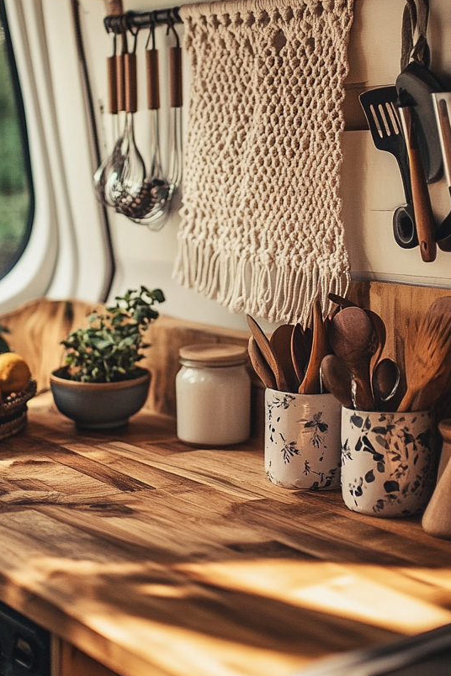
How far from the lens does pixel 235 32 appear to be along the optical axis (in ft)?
5.38

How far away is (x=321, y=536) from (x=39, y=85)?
129cm

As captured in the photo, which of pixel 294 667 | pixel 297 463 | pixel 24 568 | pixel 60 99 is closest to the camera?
pixel 294 667

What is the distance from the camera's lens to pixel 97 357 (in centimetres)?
177

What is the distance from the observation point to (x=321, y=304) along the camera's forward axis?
5.15ft

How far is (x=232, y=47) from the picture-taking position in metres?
1.65

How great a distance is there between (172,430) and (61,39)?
892mm

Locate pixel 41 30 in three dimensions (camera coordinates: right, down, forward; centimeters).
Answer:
(-40, -67, 211)

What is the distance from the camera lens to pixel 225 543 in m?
1.26

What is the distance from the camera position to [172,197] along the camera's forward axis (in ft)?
6.15

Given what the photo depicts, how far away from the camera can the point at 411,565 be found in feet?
3.90

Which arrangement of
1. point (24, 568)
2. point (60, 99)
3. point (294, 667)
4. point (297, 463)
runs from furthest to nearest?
point (60, 99) → point (297, 463) → point (24, 568) → point (294, 667)

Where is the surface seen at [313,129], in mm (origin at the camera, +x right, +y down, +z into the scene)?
(138, -327, 1546)

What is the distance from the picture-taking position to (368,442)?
1330 mm

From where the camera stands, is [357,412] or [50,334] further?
[50,334]

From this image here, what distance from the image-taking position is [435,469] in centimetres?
136

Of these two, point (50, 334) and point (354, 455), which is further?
point (50, 334)

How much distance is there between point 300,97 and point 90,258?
2.48 ft

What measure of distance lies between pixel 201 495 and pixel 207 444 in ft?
0.86

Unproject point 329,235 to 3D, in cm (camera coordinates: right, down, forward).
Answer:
(16, -16, 155)

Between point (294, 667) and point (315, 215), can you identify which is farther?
point (315, 215)

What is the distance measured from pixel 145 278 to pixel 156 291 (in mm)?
223

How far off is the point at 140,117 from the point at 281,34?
1.42 feet
